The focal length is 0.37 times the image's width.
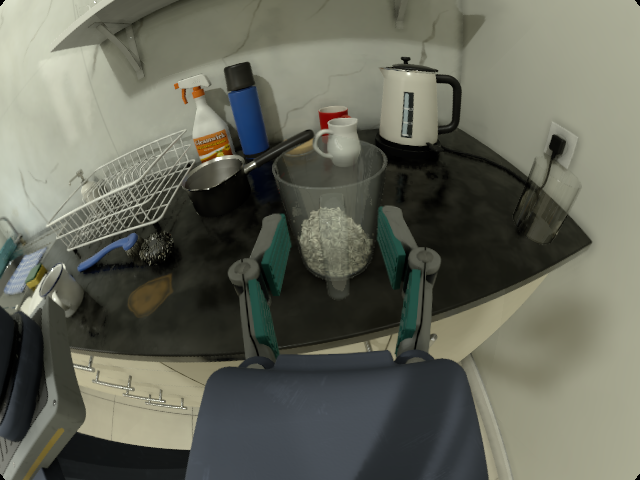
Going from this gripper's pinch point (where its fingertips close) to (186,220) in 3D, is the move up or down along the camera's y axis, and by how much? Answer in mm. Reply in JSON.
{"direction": "up", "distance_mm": 40}

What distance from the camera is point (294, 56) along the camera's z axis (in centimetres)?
51.2

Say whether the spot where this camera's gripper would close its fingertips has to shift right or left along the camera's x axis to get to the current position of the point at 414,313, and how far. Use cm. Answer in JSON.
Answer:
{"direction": "right", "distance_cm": 2.5}

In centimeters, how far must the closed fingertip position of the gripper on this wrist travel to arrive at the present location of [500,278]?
28.6

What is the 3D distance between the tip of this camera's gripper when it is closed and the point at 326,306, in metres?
0.16

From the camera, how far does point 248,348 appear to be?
0.259ft

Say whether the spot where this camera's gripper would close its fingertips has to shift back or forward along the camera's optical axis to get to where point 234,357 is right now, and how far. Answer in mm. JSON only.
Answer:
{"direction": "forward", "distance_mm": 116}

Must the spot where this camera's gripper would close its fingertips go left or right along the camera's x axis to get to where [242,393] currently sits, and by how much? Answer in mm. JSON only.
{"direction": "left", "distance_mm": 26}

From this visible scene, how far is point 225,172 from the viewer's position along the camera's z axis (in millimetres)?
506

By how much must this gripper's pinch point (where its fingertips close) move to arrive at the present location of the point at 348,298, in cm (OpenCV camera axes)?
(2.7, 7.2, 14.8)

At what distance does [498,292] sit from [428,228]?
0.15 meters

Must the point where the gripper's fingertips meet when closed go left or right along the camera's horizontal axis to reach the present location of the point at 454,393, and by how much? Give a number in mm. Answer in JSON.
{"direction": "right", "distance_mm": 23}

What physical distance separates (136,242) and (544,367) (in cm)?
108.3

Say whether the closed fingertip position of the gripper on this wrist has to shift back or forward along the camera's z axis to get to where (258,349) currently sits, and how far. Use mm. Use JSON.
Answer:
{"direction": "back", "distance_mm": 58}

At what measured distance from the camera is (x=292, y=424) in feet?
0.13

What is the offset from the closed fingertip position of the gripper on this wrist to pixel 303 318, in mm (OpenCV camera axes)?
(-27, 93, 134)

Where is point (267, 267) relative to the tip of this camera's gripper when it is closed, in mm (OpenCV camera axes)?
(-32, 14, -28)

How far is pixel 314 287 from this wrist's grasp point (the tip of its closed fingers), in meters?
0.18

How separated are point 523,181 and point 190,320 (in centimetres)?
74.0

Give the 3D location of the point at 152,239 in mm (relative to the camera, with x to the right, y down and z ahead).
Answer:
(-307, -1, 364)
